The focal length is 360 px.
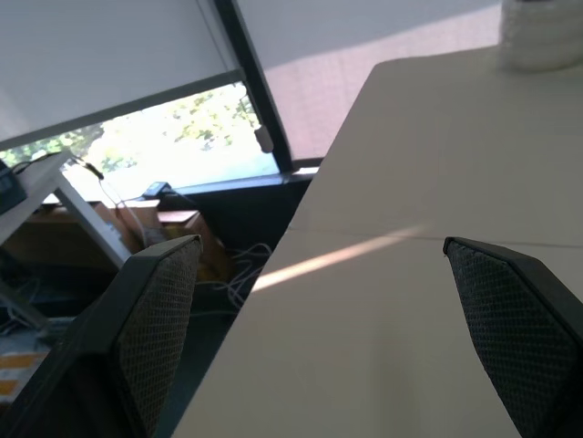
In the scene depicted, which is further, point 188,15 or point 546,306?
point 188,15

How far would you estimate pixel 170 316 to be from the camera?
0.08 meters

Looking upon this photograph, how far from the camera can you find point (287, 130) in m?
0.96

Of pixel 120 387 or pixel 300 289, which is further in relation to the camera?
pixel 300 289

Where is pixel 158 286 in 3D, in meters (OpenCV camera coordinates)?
(-0.026, 0.013, 0.072)

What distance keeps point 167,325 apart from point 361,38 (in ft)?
2.80

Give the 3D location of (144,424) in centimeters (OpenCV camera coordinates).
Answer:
(-2.6, 3.6, 6.4)

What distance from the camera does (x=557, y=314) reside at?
6.2cm

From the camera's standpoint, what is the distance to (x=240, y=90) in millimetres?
926

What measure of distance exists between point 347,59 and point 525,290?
850mm

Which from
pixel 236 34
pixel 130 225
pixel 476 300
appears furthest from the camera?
pixel 130 225

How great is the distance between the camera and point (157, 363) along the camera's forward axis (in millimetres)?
69

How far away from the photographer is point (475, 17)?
0.68 meters

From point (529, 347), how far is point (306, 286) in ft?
0.79

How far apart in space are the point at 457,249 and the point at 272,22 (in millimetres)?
853

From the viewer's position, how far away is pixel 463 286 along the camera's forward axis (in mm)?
94

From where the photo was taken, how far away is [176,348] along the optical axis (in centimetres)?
7.8

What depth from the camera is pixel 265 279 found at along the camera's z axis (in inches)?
12.86

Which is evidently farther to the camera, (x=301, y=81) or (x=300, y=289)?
(x=301, y=81)

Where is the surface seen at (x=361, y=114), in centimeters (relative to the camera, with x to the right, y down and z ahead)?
(10.2, -15.5, 52.0)

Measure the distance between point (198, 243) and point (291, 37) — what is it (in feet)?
2.76

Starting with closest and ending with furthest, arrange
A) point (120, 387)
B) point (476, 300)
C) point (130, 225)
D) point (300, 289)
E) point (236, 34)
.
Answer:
point (120, 387) → point (476, 300) → point (300, 289) → point (236, 34) → point (130, 225)

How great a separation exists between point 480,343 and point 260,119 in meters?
0.91
